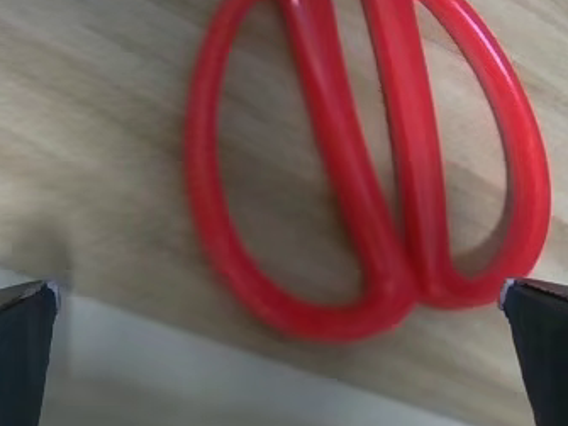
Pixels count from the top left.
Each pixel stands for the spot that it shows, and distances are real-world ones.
If I drew a straight line from the point at (17, 114) to the point at (516, 179), how long would it be?
0.117m
Need to know if the point at (516, 179) is further from the camera than the point at (17, 114).
yes
Is the point at (448, 34) nearer the camera than the point at (312, 72) is?
no
Need depth of the point at (311, 301) from the camera.
0.140m
Find the distance between the point at (311, 301) and the point at (136, 75).
0.057m
